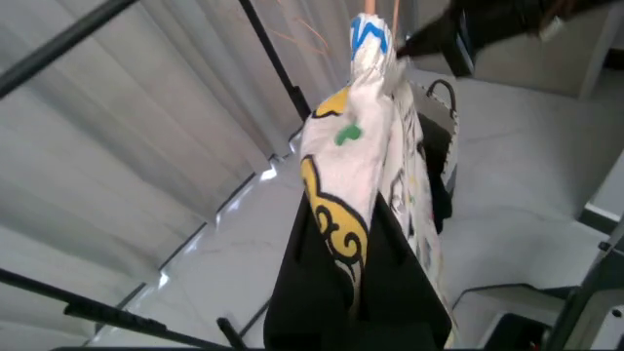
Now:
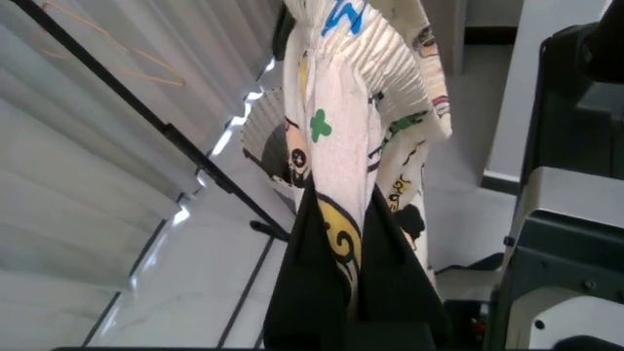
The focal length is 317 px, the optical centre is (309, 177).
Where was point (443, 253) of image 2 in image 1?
[513, 271]
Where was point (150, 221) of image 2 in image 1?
[243, 171]
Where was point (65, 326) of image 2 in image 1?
[163, 236]
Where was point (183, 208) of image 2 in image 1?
[273, 167]
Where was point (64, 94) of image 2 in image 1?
[209, 47]
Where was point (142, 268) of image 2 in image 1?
[227, 209]
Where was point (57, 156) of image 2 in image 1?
[190, 97]
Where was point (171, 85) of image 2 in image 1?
[289, 56]
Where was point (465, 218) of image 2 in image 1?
[549, 247]
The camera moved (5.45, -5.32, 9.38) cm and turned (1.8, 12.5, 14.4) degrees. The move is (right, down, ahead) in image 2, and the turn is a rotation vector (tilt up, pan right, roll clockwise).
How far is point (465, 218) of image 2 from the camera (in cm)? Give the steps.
In image 1: (549, 247)
Lens distortion: small
With the camera's turn undone = (549, 247) rotated by (-1.8, -12.5, -14.4) degrees = (465, 201)
Parallax in y = 201 - 218 = -17 px
Pixels from centre = 201 - 177 = 24 px
Depth = (focal length · move down - pixels from centre · move ahead) / parallax = (317 · (-5.32) - 24 · 9.38) / (-17) = (-1686.44 - 225.12) / (-17) = -1911.56 / (-17) = 112.4 cm
